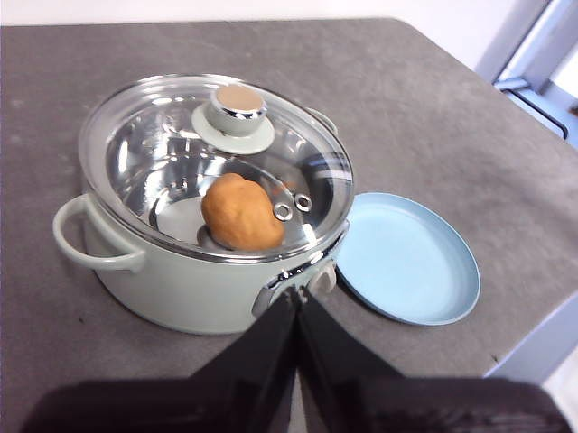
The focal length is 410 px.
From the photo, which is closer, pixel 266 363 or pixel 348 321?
pixel 266 363

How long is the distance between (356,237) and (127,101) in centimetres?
30.5

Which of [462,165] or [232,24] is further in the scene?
[232,24]

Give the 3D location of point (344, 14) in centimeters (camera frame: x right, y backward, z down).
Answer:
(12.4, -104.4, -51.3)

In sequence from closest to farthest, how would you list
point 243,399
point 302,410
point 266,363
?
point 243,399
point 266,363
point 302,410

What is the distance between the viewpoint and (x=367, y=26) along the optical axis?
1042mm

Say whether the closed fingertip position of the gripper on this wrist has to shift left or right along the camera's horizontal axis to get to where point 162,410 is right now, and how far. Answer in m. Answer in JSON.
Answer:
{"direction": "left", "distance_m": 0.017}

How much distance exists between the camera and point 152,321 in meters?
0.37

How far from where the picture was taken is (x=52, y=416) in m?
0.05

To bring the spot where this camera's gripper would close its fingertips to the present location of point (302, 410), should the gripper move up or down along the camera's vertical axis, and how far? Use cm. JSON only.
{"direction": "down", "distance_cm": 14.9}

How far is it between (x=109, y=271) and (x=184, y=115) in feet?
0.59

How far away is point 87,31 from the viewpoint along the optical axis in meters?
0.70

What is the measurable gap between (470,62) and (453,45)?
20.2 cm

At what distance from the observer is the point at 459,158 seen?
2.396 feet

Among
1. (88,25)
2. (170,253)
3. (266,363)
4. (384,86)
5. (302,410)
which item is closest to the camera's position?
(266,363)

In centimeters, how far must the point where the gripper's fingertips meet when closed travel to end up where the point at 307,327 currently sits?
3.3

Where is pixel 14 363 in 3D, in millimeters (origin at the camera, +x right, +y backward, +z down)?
(-232, -339, 122)

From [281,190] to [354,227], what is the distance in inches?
5.22

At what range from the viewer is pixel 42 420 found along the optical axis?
0.05m

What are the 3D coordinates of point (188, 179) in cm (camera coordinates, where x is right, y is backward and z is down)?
(-12.1, -46.4, -4.3)

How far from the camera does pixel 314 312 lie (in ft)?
0.36

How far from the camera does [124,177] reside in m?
0.38

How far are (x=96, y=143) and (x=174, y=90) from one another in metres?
0.11

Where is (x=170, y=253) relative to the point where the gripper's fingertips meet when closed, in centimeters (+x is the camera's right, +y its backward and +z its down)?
(-9.0, -16.2, 0.0)

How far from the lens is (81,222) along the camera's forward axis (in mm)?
445

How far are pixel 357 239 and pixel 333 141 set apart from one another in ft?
0.47

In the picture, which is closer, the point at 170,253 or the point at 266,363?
the point at 266,363
